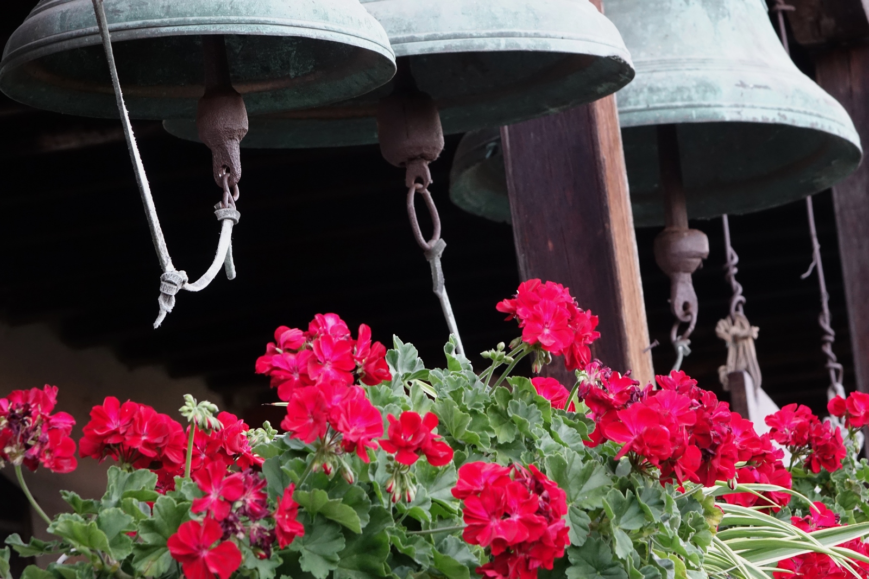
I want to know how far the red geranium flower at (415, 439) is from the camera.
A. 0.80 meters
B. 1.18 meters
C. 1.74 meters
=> C.
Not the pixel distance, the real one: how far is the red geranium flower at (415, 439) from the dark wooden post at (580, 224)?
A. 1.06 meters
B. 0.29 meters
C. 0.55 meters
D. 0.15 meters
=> A.
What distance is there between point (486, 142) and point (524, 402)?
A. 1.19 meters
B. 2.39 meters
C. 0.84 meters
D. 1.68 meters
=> A.
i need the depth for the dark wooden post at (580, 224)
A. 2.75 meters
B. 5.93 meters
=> A.
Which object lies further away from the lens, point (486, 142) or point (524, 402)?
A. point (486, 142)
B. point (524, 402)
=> A.
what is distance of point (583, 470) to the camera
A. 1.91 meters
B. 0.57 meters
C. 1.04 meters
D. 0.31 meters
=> A.
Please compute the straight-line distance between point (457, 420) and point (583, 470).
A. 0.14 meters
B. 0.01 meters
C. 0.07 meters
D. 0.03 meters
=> A.
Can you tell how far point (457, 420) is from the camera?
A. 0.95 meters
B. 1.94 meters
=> B.
